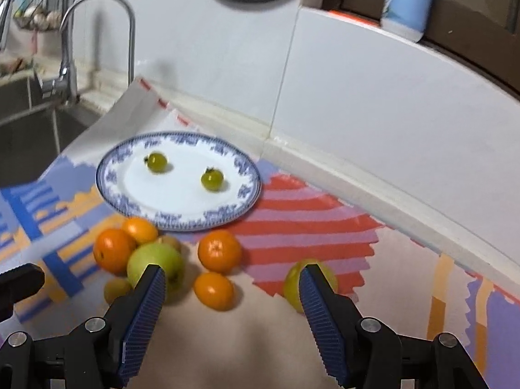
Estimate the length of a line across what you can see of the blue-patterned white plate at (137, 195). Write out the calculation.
Actual size ~ 21.6 cm
Edges: (95, 181), (262, 181)
Size in the image = 262 - 95 = 167 px
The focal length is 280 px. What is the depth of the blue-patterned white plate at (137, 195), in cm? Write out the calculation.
Distance from the camera = focal length * actual size / size in the image = 280 * 21.6 / 167 = 36.2 cm
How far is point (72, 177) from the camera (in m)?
0.34
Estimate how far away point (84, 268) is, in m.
0.24
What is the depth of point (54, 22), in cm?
56.1
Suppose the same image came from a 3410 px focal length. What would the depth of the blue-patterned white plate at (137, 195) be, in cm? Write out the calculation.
Distance from the camera = focal length * actual size / size in the image = 3410 * 21.6 / 167 = 441.1 cm
